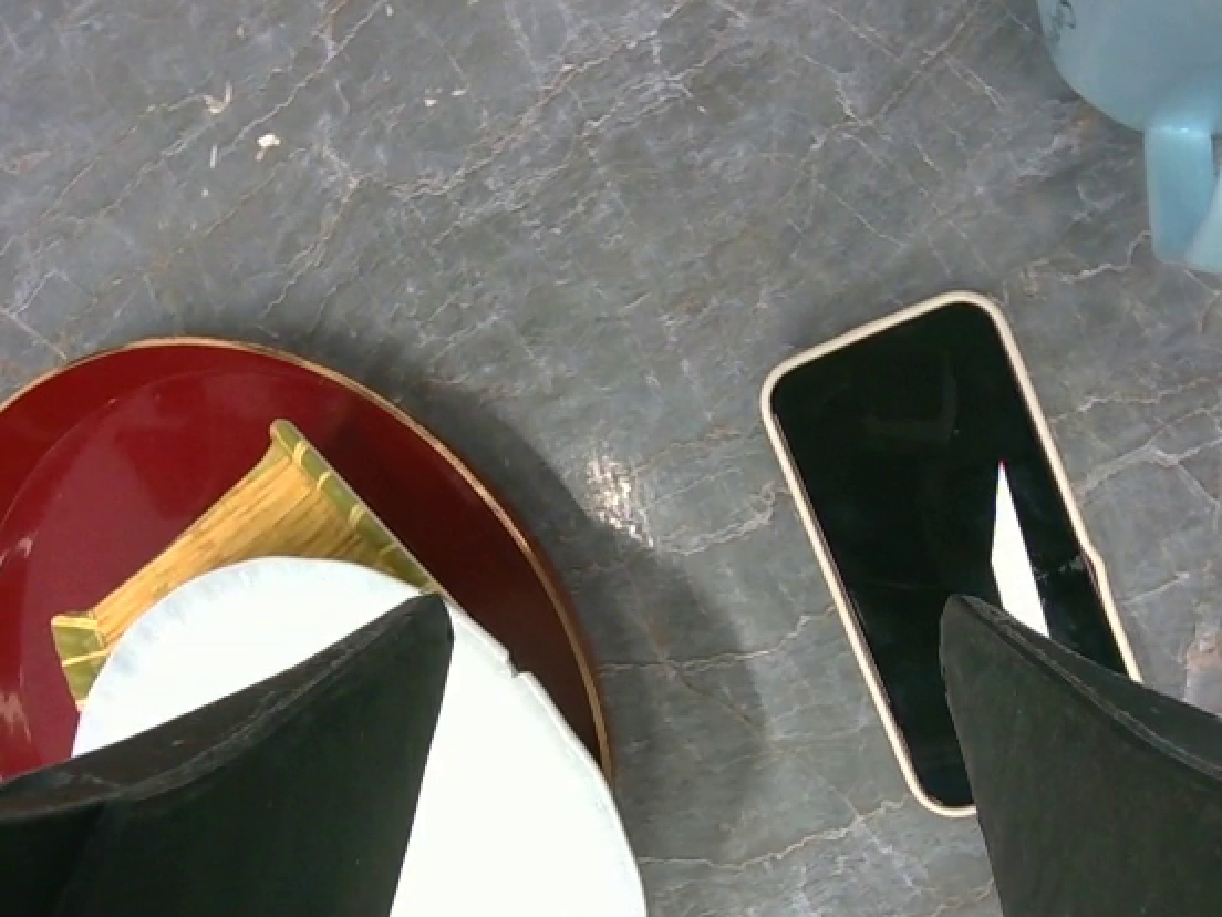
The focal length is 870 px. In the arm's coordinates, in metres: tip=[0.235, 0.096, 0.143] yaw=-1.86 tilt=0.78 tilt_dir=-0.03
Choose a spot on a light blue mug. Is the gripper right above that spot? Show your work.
Light blue mug: at (1192, 49)
Going straight down, the gripper lands at: (793, 517)
Offset right in the picture ≈ 0.085 m
Offset up in the picture ≈ 0.101 m
Picture right, in the arm's axes = (cos(yaw), sin(yaw)) = (cos(-1.86), sin(-1.86)) = (-0.285, -0.958)
Picture up, in the arm's axes = (-sin(yaw), cos(yaw)) = (0.958, -0.285)
Move = offset right × picture right + offset up × picture up = 0.085 × (-0.285, -0.958) + 0.101 × (0.958, -0.285) = (0.073, -0.110) m
Goal = tip + move = (0.235, 0.096) + (0.073, -0.110) = (0.308, -0.014) m
Distance to move = √(0.073² + (-0.110)²) = 0.132 m
Lined up (within 0.02 m)? 0.132 ≥ 0.02, so no
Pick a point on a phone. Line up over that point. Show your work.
Phone: at (908, 430)
Going straight down, the gripper lands at: (793, 517)
Offset right in the picture ≈ 0.033 m
Offset up in the picture ≈ 0.026 m
Picture right, in the arm's axes = (cos(yaw), sin(yaw)) = (cos(-1.86), sin(-1.86)) = (-0.285, -0.958)
Picture up, in the arm's axes = (-sin(yaw), cos(yaw)) = (0.958, -0.285)
Move = offset right × picture right + offset up × picture up = 0.033 × (-0.285, -0.958) + 0.026 × (0.958, -0.285) = (0.016, -0.039) m
Goal = tip + move = (0.235, 0.096) + (0.016, -0.039) = (0.251, 0.057) m
Distance to move = √(0.016² + (-0.039)²) = 0.042 m
Lined up before the move (within 0.02 m)? 0.042 ≥ 0.02, so no
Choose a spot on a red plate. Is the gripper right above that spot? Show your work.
Red plate: at (120, 446)
Going straight down, the gripper lands at: (793, 517)
Offset right in the picture ≈ -0.258 m
Offset up in the picture ≈ 0.019 m
Picture right, in the arm's axes = (cos(yaw), sin(yaw)) = (cos(-1.86), sin(-1.86)) = (-0.285, -0.958)
Picture up, in the arm's axes = (-sin(yaw), cos(yaw)) = (0.958, -0.285)
Move = offset right × picture right + offset up × picture up = -0.258 × (-0.285, -0.958) + 0.019 × (0.958, -0.285) = (0.092, 0.242) m
Goal = tip + move = (0.235, 0.096) + (0.092, 0.242) = (0.327, 0.338) m
Distance to move = √(0.092² + 0.242²) = 0.259 m
Lined up (within 0.02 m)? 0.259 ≥ 0.02, so no
